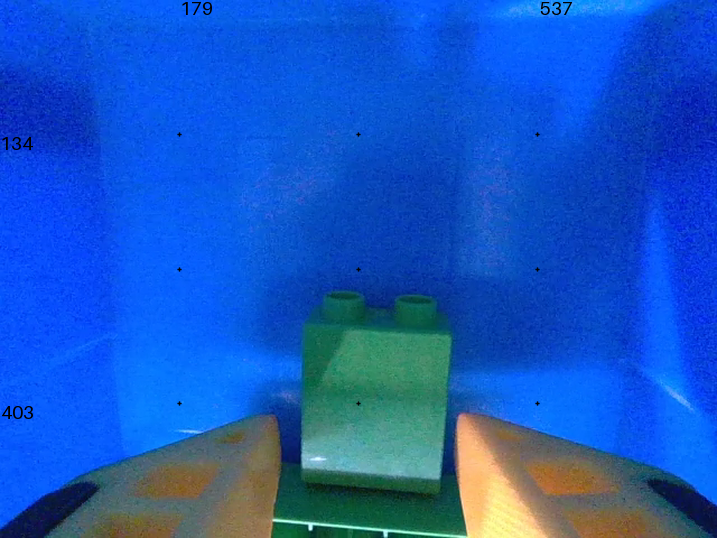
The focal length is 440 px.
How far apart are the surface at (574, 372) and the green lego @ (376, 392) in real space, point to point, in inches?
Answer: Roughly 1.9 in
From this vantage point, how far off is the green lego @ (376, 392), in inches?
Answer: Roughly 3.5 in
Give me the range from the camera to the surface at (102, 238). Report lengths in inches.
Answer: Roughly 4.1 in
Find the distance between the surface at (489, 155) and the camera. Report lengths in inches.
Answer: Roughly 3.6 in
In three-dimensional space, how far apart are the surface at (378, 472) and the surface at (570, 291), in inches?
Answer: Roughly 2.3 in
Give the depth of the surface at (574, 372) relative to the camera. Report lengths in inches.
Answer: Roughly 4.0 in
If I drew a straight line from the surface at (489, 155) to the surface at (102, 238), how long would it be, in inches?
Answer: Roughly 3.6 in
